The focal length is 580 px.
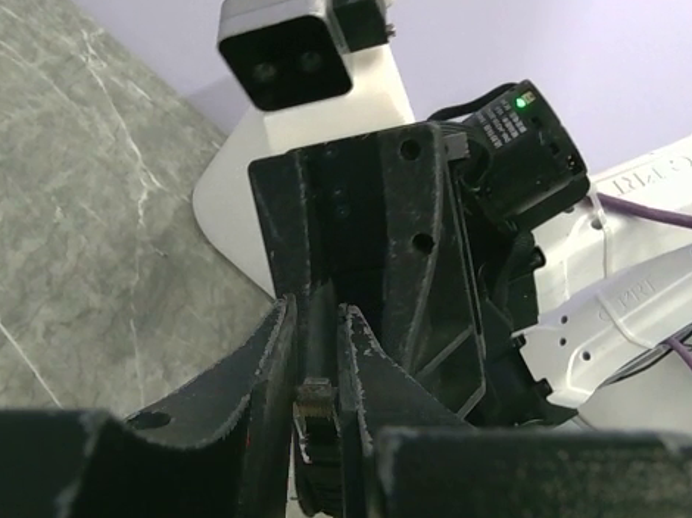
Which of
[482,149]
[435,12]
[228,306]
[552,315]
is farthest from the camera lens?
[435,12]

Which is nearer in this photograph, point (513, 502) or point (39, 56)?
point (513, 502)

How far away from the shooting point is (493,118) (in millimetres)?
276

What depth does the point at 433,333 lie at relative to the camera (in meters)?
0.20

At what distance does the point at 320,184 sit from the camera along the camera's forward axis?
8.51 inches

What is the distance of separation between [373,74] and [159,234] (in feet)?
1.07

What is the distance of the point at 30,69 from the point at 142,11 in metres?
0.20

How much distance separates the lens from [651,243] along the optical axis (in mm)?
341

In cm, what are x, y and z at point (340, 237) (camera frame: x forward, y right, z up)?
(21.8, -0.2, 0.8)

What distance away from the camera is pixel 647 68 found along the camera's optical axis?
0.64 meters

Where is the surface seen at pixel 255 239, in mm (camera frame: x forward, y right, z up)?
(513, -80, 18)

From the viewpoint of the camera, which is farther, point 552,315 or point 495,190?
point 552,315

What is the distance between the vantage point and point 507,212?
28.7 cm

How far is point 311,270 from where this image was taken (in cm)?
19.7

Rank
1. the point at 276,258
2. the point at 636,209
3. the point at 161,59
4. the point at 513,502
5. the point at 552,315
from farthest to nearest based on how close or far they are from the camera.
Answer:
the point at 161,59
the point at 552,315
the point at 636,209
the point at 276,258
the point at 513,502

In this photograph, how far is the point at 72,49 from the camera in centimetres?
57.8

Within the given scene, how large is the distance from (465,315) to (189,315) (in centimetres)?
30.2

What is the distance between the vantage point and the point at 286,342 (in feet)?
0.38

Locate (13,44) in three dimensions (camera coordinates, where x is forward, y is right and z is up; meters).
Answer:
(0.515, -0.303, 0.196)

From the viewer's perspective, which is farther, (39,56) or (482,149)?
(39,56)

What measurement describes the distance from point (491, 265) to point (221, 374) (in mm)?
243

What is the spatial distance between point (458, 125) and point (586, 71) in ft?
1.48

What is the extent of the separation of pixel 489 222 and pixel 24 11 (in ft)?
1.73
